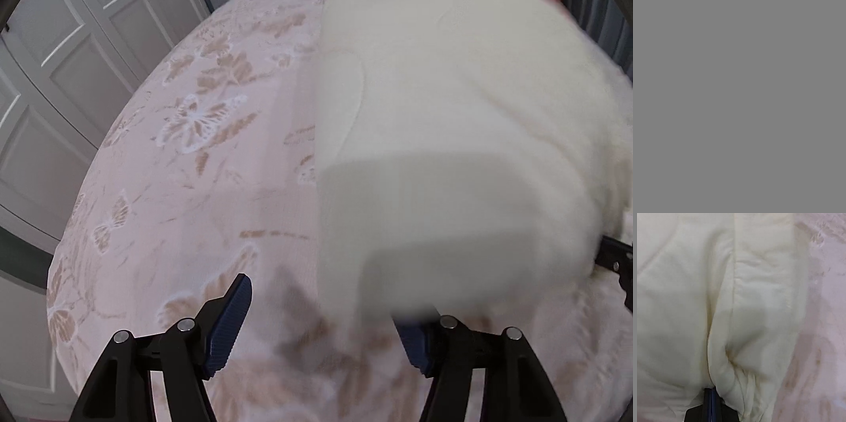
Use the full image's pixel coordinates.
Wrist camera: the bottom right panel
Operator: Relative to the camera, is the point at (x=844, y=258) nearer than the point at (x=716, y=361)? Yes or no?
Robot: no
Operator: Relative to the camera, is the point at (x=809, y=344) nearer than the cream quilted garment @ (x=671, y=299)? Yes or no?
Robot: no
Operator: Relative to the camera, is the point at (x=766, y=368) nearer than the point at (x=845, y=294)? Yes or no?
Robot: yes
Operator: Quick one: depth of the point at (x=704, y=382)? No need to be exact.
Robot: 11 cm
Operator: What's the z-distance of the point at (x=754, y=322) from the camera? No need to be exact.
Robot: 12 cm
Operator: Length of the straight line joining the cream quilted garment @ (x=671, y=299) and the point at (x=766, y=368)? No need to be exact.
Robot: 9 cm
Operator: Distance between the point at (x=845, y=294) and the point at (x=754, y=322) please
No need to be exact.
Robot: 18 cm
